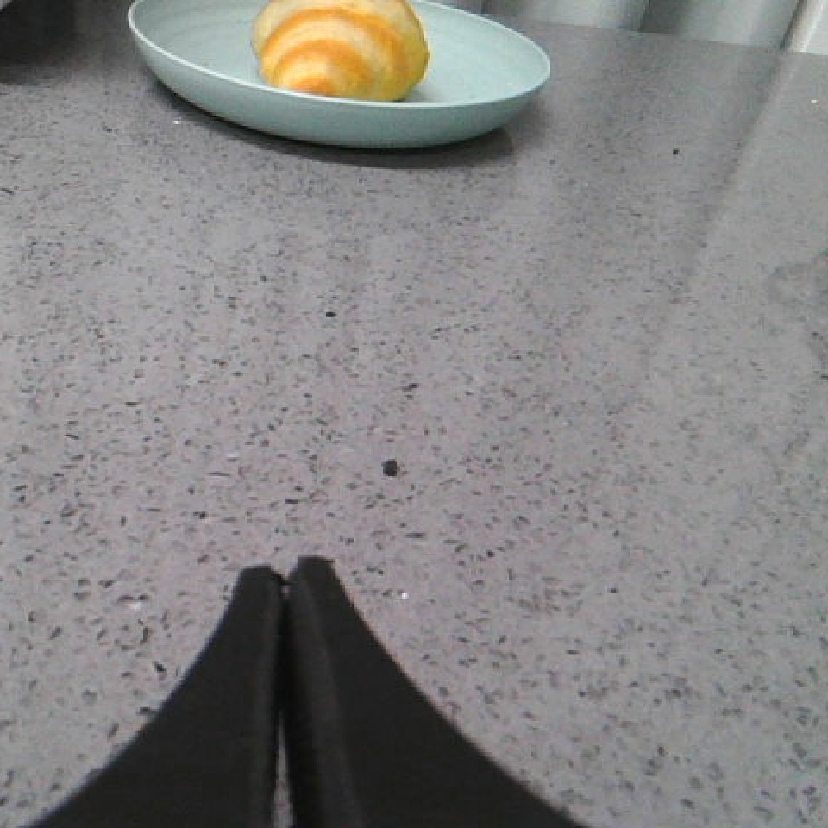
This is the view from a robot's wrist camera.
For alignment with the bread, is a left correction of the hand required? -> No.
I'd like to know the vertical offset, gripper frame, from my fingers' line to the bread. Give it in cm. -> The bread is 8.2 cm up.
